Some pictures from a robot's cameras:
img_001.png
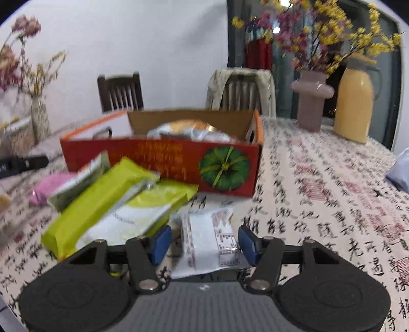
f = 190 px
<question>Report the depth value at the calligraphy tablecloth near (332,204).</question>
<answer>Measured from the camera, the calligraphy tablecloth near (332,204) is 21.0 centimeters away.</answer>
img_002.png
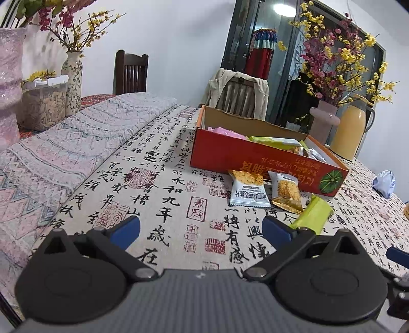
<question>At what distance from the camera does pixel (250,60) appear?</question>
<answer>From the lens, pixel (250,60) is about 143.6 centimeters away.</answer>
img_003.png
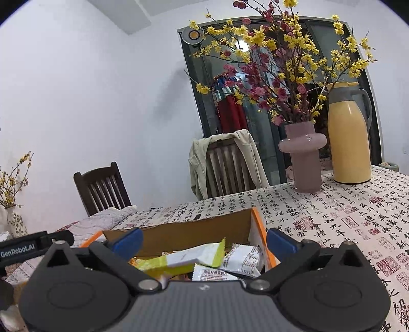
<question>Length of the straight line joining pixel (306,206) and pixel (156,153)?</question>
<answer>As the crow flies, pixel (306,206) to pixel (156,153) is 167.8 centimeters.</answer>
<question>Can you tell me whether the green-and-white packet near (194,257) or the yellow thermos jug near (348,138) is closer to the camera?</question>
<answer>The nearer to the camera, of the green-and-white packet near (194,257) and the yellow thermos jug near (348,138), is the green-and-white packet.</answer>
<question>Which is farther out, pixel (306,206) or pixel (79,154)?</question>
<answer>Checking pixel (306,206) against pixel (79,154), the farther from the camera turns out to be pixel (79,154).</answer>
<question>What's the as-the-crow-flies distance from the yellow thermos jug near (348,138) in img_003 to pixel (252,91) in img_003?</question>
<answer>The estimated distance from pixel (252,91) in img_003 to the yellow thermos jug near (348,138) in img_003 is 31.2 centimeters.</answer>
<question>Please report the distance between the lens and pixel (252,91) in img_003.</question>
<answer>Pixel (252,91) in img_003 lies at roughly 46.7 centimeters from the camera.</answer>
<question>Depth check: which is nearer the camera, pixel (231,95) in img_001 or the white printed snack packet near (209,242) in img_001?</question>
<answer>Looking at pixel (231,95) in img_001 and the white printed snack packet near (209,242) in img_001, the camera sits closer to the white printed snack packet near (209,242) in img_001.</answer>
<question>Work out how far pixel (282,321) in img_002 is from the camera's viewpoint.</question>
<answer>By my estimate, pixel (282,321) in img_002 is 3.6 centimeters from the camera.</answer>
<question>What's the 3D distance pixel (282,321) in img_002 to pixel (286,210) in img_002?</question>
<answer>The distance of pixel (282,321) in img_002 from pixel (286,210) in img_002 is about 26.4 centimeters.</answer>
